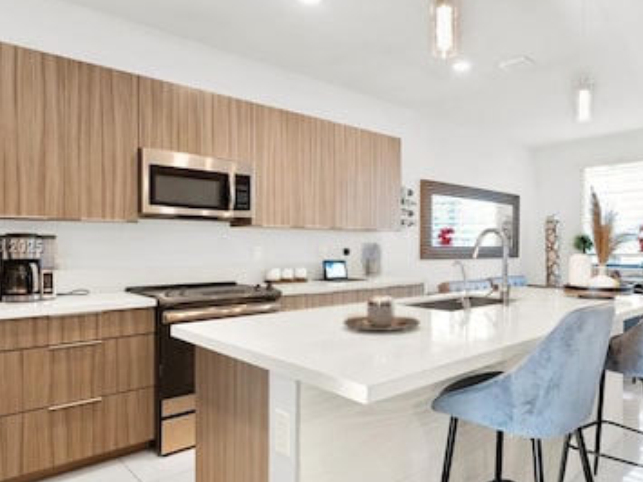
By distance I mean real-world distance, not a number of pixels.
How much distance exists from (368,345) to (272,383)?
28 cm

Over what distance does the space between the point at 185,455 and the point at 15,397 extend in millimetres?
895

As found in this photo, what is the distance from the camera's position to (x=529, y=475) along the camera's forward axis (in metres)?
2.02

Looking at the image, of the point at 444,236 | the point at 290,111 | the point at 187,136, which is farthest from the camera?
the point at 444,236

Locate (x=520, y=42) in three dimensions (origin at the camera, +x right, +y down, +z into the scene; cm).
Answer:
(141, -139, 329)

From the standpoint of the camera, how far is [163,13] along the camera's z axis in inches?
128

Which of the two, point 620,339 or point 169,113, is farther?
point 169,113

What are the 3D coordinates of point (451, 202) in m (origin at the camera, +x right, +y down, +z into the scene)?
(1.54, -0.45, 5.55)

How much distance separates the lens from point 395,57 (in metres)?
3.70

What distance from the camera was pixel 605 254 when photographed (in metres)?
2.48

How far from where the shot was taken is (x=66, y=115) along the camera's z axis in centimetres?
293

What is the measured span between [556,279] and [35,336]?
18.7 ft

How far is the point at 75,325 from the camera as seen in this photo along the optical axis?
2.68 m

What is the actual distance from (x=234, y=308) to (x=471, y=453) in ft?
5.75

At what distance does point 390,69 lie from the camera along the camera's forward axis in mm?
3969

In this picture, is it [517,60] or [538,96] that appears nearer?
[517,60]

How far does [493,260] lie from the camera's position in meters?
5.99

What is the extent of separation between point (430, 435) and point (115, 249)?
98.1 inches

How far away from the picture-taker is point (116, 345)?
280 centimetres

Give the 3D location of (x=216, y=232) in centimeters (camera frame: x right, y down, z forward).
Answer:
(-74, -6, 381)

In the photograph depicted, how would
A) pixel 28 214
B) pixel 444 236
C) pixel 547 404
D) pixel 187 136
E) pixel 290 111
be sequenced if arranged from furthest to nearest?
pixel 444 236 > pixel 290 111 > pixel 187 136 > pixel 28 214 > pixel 547 404

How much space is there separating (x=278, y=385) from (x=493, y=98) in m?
4.10

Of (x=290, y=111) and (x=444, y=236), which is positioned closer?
(x=290, y=111)
